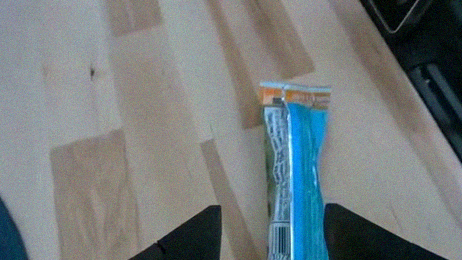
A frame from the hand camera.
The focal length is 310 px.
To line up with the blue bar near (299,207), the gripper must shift right.
